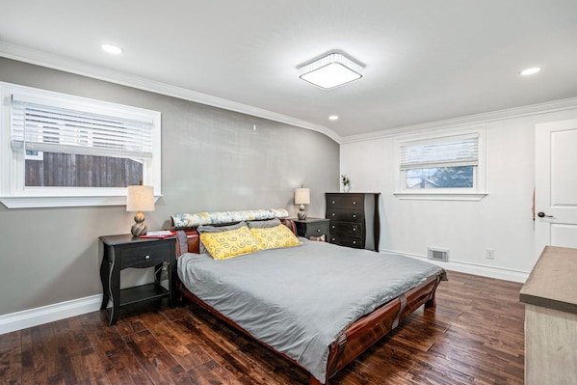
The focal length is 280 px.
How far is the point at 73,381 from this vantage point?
1815 mm

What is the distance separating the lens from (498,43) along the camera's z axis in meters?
2.25

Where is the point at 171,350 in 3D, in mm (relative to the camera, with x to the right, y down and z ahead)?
(-893, 1212, 2166)

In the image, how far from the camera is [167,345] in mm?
2234

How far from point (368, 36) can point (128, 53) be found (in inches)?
80.8

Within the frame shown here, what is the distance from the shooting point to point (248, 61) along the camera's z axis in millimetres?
2638

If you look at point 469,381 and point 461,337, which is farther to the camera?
point 461,337

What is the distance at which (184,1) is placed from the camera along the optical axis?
1825 mm

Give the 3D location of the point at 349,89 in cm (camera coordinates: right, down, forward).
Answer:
(71, -120, 332)

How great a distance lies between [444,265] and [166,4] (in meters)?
4.81

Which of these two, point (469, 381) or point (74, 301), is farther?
point (74, 301)

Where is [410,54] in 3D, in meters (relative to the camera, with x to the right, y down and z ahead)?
(1.06, -1.19, 2.46)

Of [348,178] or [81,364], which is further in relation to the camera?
[348,178]

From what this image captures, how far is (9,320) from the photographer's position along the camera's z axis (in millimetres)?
2436

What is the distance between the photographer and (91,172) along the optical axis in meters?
2.91

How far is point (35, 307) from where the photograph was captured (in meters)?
2.56

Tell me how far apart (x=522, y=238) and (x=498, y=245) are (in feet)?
0.96

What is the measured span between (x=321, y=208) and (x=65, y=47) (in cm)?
418

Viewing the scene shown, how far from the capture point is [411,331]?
248 centimetres

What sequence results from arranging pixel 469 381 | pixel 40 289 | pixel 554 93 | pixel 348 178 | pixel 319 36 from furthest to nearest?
pixel 348 178, pixel 554 93, pixel 40 289, pixel 319 36, pixel 469 381

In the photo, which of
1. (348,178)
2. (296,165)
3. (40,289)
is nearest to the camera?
(40,289)

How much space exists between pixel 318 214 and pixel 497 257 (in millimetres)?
2798

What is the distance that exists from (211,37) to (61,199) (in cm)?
203
